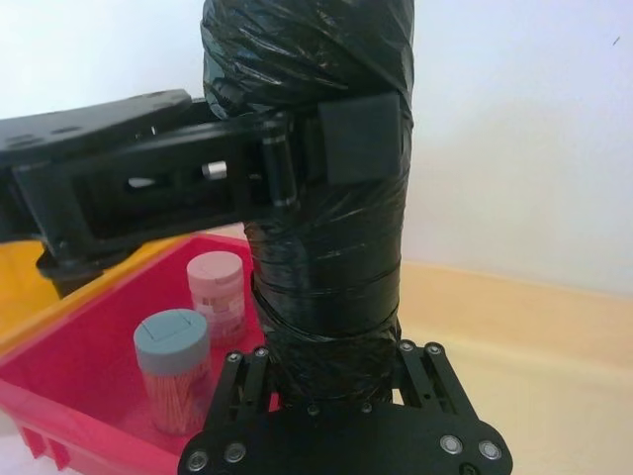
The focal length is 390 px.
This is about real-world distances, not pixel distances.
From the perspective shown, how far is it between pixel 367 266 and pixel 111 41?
1.582 ft

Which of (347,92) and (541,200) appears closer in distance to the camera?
(347,92)

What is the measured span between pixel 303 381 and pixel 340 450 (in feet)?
0.119

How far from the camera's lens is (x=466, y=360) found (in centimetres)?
37.0

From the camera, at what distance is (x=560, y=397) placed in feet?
1.093

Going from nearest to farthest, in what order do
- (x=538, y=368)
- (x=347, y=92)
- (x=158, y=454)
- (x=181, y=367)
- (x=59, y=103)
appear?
(x=347, y=92) → (x=158, y=454) → (x=181, y=367) → (x=538, y=368) → (x=59, y=103)

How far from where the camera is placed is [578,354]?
1.186ft

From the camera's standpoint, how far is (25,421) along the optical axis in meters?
0.226

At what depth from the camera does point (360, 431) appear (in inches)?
4.20

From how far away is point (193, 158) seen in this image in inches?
2.99

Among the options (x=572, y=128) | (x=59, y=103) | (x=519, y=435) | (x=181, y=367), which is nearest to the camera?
(x=181, y=367)

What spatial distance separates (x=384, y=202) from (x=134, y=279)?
1.039ft

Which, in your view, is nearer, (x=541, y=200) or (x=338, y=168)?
(x=338, y=168)

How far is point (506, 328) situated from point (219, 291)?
275mm

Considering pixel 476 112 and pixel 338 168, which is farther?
pixel 476 112

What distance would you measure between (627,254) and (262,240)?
39.9 centimetres

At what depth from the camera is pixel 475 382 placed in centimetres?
34.9

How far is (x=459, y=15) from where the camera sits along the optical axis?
12.77 inches

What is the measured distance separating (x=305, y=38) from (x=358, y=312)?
0.256 feet

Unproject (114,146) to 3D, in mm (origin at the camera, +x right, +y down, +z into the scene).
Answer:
(-38, -17, 74)

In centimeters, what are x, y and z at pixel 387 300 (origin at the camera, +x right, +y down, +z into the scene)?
(2.4, 2.0, 12.7)

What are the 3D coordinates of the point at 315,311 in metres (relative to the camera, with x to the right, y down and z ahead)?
(0.000, 0.023, 0.120)

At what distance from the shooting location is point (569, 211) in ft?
1.193
